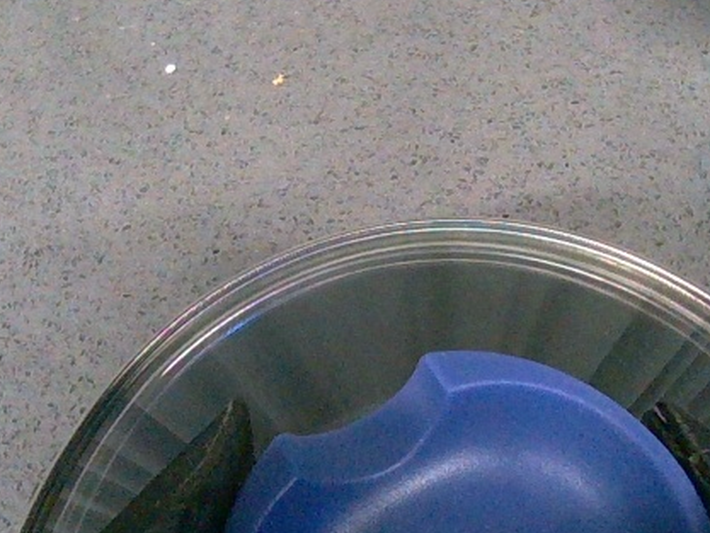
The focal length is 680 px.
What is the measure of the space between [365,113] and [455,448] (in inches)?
9.36

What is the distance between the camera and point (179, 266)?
269 mm

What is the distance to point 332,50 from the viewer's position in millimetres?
330

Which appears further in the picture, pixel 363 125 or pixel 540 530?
pixel 363 125

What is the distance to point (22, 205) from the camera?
298 mm

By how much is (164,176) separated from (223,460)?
0.23 meters

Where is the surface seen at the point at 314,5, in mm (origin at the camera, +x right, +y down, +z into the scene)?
(-21, -133, 352)

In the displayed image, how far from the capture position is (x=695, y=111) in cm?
28.4

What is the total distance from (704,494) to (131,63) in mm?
331

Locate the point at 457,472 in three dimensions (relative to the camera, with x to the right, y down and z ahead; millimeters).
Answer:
(13, 26, 84)

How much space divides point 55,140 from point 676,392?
0.938ft

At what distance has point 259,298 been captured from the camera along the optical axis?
0.15 meters

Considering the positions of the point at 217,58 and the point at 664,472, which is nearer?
the point at 664,472

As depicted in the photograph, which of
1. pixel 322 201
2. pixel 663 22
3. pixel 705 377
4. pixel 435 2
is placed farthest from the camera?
pixel 435 2

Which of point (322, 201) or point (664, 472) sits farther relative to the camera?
point (322, 201)

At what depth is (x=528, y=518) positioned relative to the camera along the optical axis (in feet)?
0.27

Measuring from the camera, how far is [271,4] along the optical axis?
14.06 inches

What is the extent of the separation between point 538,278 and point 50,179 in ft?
0.78

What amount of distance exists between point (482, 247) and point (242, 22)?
9.74 inches

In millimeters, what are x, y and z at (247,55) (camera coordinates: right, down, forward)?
(-52, -103, 336)

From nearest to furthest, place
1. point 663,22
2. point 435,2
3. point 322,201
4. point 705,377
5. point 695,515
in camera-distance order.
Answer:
point 695,515
point 705,377
point 322,201
point 663,22
point 435,2

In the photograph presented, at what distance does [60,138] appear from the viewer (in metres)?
0.32

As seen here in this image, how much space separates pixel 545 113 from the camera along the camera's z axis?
0.959ft
